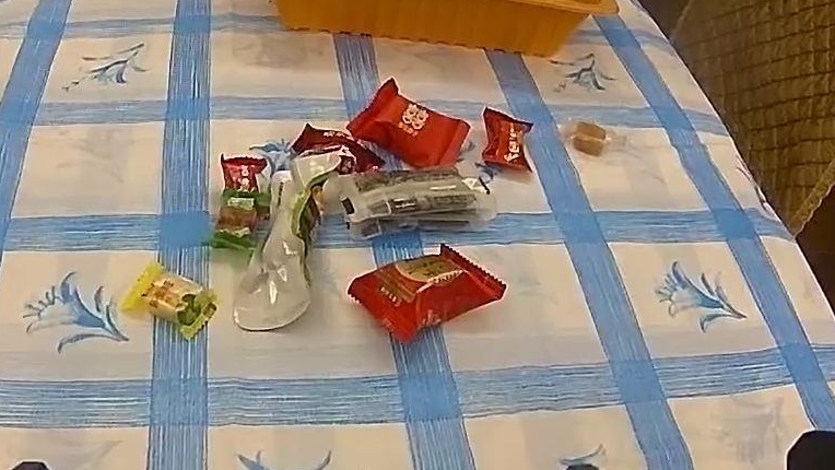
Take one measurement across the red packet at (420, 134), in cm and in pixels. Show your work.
True span: about 6.4 cm
Edge pixels: (370, 105), (457, 156)
Span in pixels = sqrt((457 - 370)^2 + (156 - 105)^2) = 101 px
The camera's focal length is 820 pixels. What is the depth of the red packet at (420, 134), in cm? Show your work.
Distance = focal length * true span / span in pixels = 820 * 6.4 / 101 = 52.0 cm
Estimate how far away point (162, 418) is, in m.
0.377
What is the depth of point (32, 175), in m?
0.482
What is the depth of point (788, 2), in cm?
91.8
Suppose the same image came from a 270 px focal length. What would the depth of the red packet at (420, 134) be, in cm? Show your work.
Distance = focal length * true span / span in pixels = 270 * 6.4 / 101 = 17.1 cm
